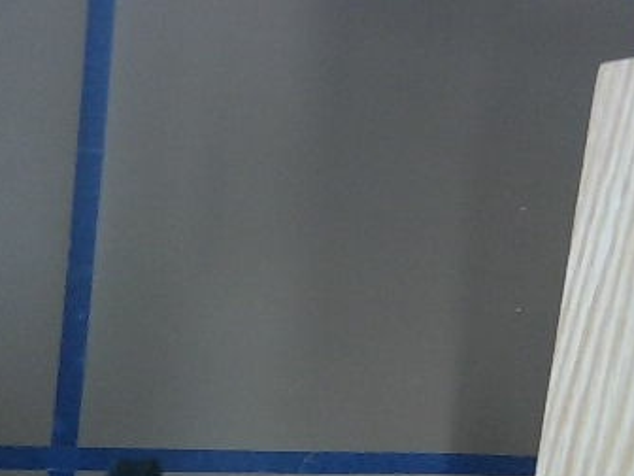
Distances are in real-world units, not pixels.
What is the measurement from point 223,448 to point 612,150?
8.65 inches

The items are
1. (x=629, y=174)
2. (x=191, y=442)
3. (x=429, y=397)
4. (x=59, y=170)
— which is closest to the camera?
(x=629, y=174)

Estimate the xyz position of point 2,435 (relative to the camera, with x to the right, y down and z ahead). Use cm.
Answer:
(-11.7, 7.3, 33.2)

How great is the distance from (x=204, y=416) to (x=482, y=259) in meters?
0.133

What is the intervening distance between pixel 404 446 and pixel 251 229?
0.116 m

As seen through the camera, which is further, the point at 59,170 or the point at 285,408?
the point at 285,408

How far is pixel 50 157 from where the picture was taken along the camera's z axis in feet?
1.076

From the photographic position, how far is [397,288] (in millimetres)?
368

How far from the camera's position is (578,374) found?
7.50 inches

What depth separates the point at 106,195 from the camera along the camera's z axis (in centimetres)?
33.4

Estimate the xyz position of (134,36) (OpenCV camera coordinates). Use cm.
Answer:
(-6.7, -7.4, 33.2)

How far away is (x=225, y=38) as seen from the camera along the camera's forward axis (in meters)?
0.340

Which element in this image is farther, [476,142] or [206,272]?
[476,142]

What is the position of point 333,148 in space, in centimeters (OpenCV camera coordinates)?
(0.7, -3.6, 35.5)

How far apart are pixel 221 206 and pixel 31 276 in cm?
7.5

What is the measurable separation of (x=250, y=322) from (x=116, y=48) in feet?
0.378

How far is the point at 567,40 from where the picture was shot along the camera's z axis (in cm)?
37.8

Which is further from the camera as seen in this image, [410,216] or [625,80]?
[410,216]

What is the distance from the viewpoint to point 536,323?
15.23 inches

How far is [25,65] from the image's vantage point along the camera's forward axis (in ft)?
1.059

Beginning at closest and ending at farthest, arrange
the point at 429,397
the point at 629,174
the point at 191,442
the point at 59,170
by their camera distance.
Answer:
the point at 629,174 → the point at 59,170 → the point at 191,442 → the point at 429,397

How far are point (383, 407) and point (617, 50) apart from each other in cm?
18.7

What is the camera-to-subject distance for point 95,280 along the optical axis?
0.336 metres
